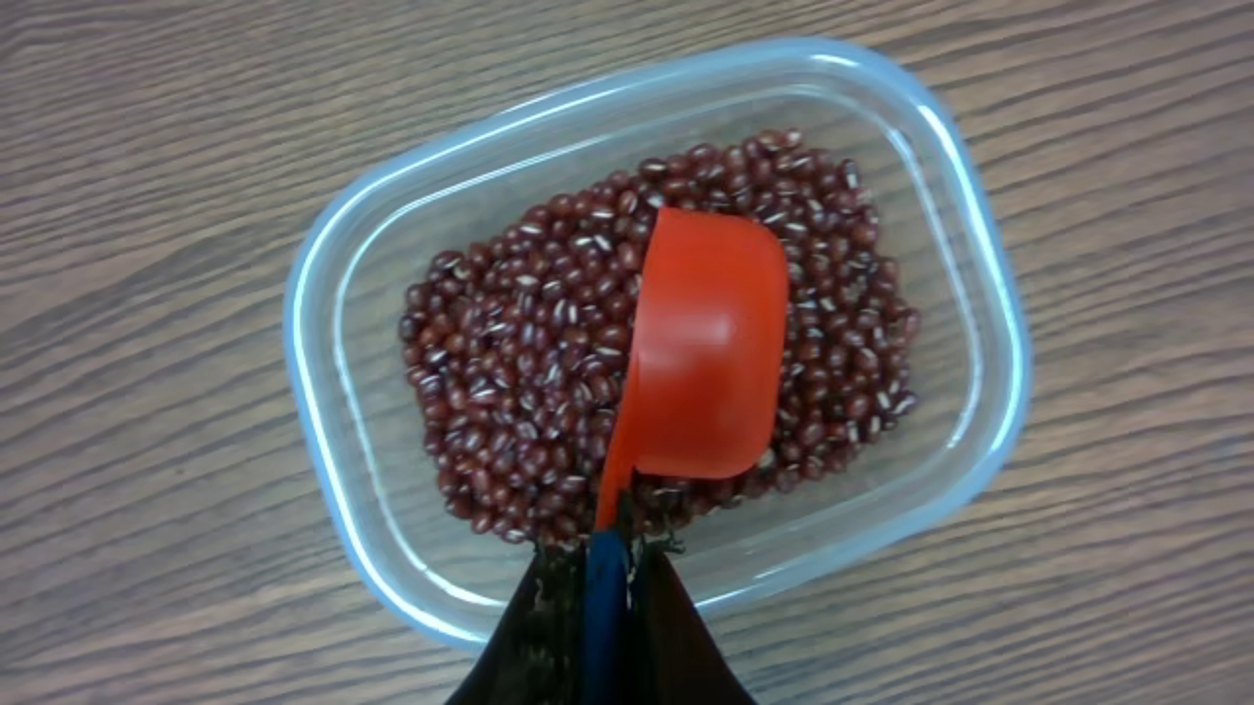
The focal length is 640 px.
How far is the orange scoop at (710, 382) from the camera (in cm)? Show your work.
True size ≈ 3.0 cm
Edges: (630, 366), (776, 395)
Apparent size = √((776 − 630)² + (395 − 366)²) = 149 px
Distance = focal length × true size ÷ apparent size = 640 × 3.0 ÷ 149 = 12.9 cm
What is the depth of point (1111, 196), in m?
0.216
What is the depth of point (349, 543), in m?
0.137
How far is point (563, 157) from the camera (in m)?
0.154
